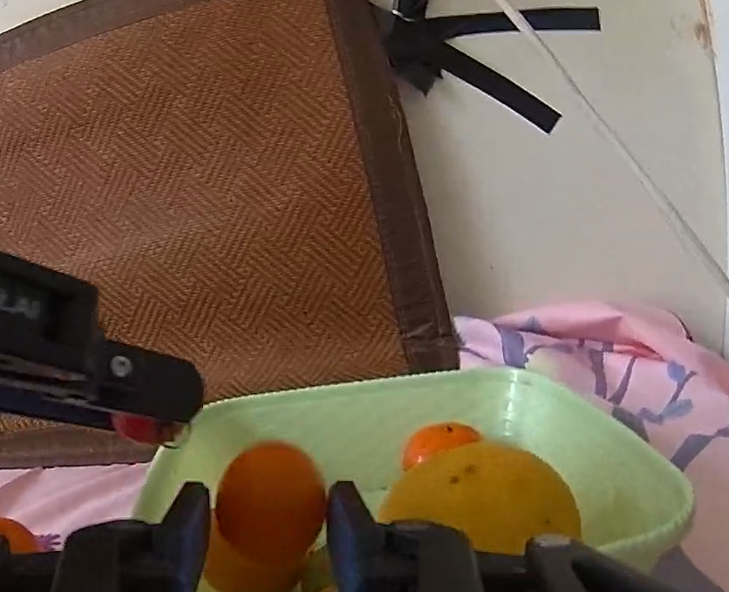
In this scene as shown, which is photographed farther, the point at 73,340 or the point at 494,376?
the point at 494,376

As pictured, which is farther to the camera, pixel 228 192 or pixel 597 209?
pixel 597 209

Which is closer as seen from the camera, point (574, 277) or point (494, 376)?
point (494, 376)

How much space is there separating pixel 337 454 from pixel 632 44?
380 mm

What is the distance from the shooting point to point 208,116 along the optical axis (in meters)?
0.43

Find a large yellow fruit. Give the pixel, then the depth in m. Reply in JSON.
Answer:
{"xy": [481, 504], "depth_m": 0.167}

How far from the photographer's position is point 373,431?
30.5cm

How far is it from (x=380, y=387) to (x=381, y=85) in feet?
0.72

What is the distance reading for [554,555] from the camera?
87 millimetres

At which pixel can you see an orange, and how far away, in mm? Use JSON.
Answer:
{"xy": [269, 504], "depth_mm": 131}

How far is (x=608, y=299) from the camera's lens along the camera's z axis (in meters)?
0.48

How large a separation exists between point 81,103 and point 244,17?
131 millimetres

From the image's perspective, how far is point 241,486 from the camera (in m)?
0.13

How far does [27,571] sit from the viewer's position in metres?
0.08

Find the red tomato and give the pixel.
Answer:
[141,427]

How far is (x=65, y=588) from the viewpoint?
69 mm

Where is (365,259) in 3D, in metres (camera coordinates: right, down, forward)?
(0.001, -0.025, 0.440)

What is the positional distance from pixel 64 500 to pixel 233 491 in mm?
233

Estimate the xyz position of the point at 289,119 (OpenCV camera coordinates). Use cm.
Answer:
(-4.9, -12.0, 42.8)

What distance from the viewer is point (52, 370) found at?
110mm
